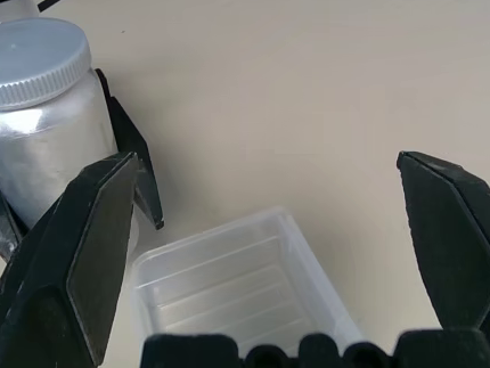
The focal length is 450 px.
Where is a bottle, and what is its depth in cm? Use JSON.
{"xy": [35, 131], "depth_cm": 15.5}
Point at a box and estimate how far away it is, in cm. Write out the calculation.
Pixel: (239, 285)
Edges: (140, 312), (326, 275)
Span in the image = √((326 − 140)² + (312 − 275)²) = 190 px
Actual span ≈ 11.7 cm
Depth = focal length × actual span ÷ span in the image = 450 × 11.7 ÷ 190 = 27.7 cm
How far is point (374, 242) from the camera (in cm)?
29.3
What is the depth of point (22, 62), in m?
0.15
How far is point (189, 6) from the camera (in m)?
0.59
